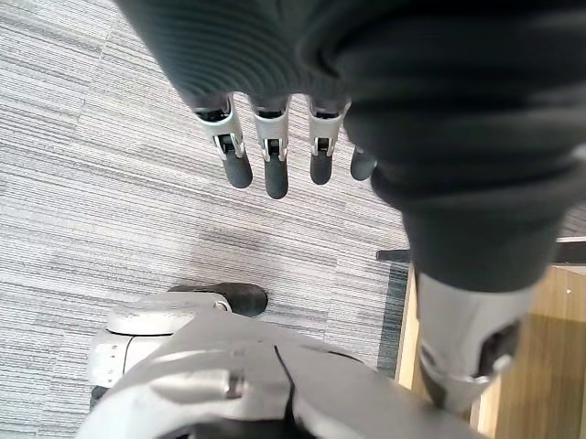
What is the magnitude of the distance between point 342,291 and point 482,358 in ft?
1.801

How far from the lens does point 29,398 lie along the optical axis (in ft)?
1.398

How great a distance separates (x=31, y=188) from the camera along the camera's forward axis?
0.449m

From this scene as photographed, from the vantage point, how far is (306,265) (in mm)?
581

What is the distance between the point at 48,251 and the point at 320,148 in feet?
1.711

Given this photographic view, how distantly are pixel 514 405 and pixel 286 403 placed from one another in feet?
1.431

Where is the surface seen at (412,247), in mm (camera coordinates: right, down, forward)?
(27, 5, 67)

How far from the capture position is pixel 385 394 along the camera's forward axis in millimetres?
75

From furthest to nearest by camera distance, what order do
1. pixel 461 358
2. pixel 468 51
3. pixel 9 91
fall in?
pixel 9 91 > pixel 461 358 > pixel 468 51

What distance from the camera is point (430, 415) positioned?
0.071 m

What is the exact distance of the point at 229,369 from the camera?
8.4 cm

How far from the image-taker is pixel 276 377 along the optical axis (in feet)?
0.263

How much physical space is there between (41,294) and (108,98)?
1.149 feet

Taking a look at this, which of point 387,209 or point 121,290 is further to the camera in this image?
point 387,209

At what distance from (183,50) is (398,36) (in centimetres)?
5.2

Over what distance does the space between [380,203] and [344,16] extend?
0.626 metres

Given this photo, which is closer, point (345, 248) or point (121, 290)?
point (121, 290)

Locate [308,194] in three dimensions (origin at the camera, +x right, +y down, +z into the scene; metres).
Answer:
(0.017, -0.072, 0.594)

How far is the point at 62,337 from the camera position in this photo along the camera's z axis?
44.7 centimetres

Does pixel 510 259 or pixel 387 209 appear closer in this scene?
pixel 510 259

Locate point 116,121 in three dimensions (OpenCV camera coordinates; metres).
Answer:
(-0.327, -0.190, 0.491)

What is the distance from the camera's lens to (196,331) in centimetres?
12.9

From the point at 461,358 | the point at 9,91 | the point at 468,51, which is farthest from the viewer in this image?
the point at 9,91
